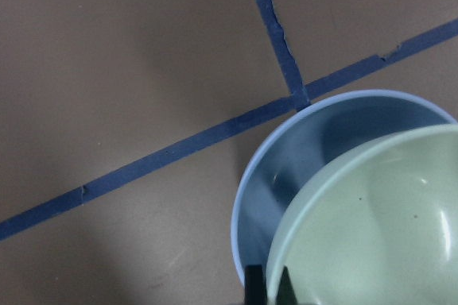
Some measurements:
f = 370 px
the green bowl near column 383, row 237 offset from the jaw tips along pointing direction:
2.4 cm
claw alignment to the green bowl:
6.0 cm right; 1.5 cm up
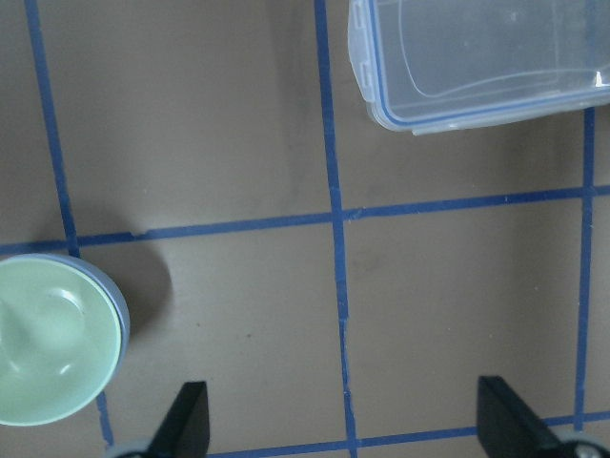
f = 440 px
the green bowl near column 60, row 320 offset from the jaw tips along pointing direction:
25.1 cm
